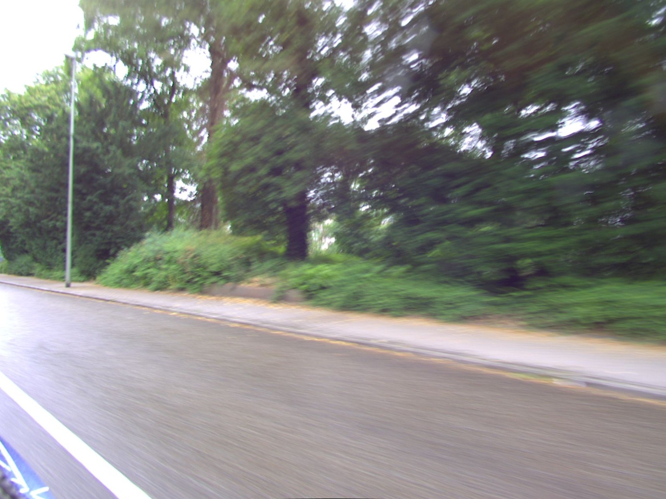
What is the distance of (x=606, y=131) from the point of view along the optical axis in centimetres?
624

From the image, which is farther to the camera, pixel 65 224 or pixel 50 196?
pixel 65 224

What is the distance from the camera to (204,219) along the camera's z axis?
26354mm

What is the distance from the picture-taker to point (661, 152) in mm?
5880

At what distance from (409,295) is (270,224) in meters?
7.46

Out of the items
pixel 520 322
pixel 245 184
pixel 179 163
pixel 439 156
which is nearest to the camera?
pixel 520 322

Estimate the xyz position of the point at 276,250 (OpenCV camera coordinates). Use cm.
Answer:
(-206, 3, 1509)

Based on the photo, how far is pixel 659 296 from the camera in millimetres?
6145

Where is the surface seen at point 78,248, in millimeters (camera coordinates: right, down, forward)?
(-13528, -64, 22136)

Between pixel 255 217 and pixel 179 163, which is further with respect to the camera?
pixel 179 163

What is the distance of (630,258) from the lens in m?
6.91

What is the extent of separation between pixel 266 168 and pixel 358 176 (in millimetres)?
2641

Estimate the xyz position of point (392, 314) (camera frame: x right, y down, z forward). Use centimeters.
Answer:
(126, 135, 885)

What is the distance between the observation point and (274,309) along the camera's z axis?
10.8m

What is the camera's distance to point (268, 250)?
52.7 ft

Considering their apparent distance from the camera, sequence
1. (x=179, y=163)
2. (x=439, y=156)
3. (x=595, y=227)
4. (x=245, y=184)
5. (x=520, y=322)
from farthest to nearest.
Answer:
(x=179, y=163)
(x=245, y=184)
(x=439, y=156)
(x=520, y=322)
(x=595, y=227)

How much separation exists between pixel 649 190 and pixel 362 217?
600 centimetres

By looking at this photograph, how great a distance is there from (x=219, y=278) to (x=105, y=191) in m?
10.6

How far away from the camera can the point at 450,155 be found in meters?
8.19

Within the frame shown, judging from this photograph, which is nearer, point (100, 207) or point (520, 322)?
point (520, 322)

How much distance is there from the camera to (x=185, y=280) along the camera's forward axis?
1502 centimetres

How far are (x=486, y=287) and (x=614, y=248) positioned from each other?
2367mm

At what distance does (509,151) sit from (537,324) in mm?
3200
